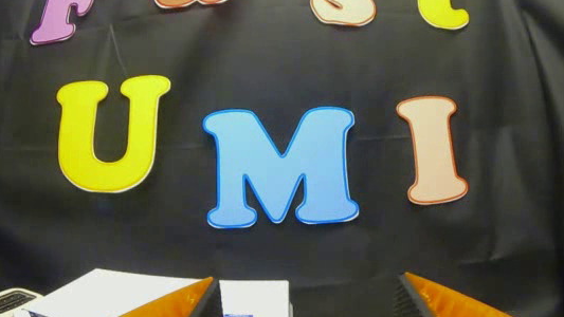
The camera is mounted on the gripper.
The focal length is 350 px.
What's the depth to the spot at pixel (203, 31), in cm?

78.2 centimeters, roughly.

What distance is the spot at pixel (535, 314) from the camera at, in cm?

66.3 centimeters or so.

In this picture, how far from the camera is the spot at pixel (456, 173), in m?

The spot at pixel (456, 173) sits about 0.788 meters away.

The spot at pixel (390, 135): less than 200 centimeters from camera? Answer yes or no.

Yes

